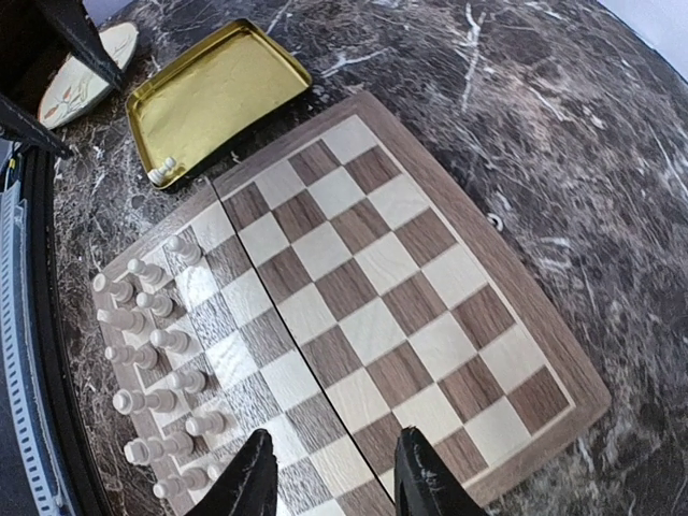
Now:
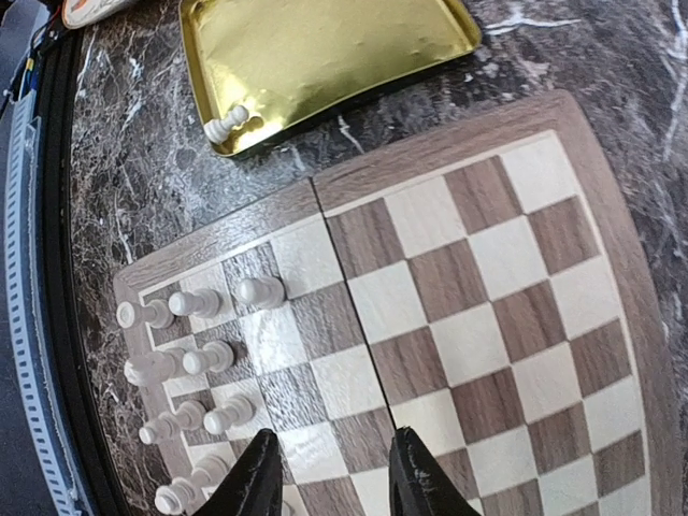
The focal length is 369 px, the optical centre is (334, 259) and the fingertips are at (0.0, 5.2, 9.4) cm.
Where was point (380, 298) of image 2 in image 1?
[258, 237]
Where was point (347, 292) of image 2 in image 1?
[238, 240]
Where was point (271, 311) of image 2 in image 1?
[194, 266]
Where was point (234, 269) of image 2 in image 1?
[170, 248]
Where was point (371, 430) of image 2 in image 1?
[267, 328]
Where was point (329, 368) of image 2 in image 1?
[233, 290]
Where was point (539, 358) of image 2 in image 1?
[373, 247]
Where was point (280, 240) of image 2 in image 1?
[196, 222]
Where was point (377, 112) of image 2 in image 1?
[254, 143]
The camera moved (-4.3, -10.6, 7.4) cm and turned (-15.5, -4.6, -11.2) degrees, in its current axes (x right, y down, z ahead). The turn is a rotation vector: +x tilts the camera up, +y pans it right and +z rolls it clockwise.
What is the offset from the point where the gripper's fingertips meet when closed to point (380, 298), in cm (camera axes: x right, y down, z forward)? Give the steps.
In image 1: (258, 237)
Lens distortion: small
Corrected for the turn = (258, 237) rotated by (15.5, 4.6, 11.2) degrees = (301, 122)
Shift in y = 122 - 298 = -176 px
Pixels from centre = 122 - 259 = -137 px
Depth = (focal length × move down - pixels from centre × move ahead) / shift = (369 × (-10.6) - (-137) × 7.4) / (-176) = (-3911.4 - (-1013.8)) / (-176) = -2897.6 / (-176) = 16.5 cm
Right of the camera = (x - centre x) × depth / focal length = (380 - 334) × 16.5 / 369 = 2.1 cm
Down from the camera = (y - centre y) × depth / focal length = (298 - 259) × 16.5 / 369 = 1.7 cm
Offset = (right, down, depth) - fingertips = (2.1, 1.7, 16.5) - (0.0, 5.2, 9.4) = (2.1, -3.5, 7.1) cm
Between the fingers? no
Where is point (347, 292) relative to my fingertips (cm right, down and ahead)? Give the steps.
In image 1: (238, 240)
Lens distortion: small
Corrected for the turn = (238, 240) rotated by (15.5, 4.6, 11.2) degrees = (280, 121)
Shift in y = 121 - 292 = -171 px
Pixels from centre = 121 - 259 = -138 px
Depth = (focal length × move down - pixels from centre × move ahead) / shift = (369 × (-10.6) - (-138) × 7.4) / (-171) = (-3911.4 - (-1021.2)) / (-171) = -2890.2 / (-171) = 16.9 cm
Right of the camera = (x - centre x) × depth / focal length = (347 - 334) × 16.9 / 369 = 0.6 cm
Down from the camera = (y - centre y) × depth / focal length = (292 - 259) × 16.9 / 369 = 1.5 cm
Offset = (right, down, depth) - fingertips = (0.6, 1.5, 16.9) - (0.0, 5.2, 9.4) = (0.6, -3.7, 7.5) cm
Between the fingers? no
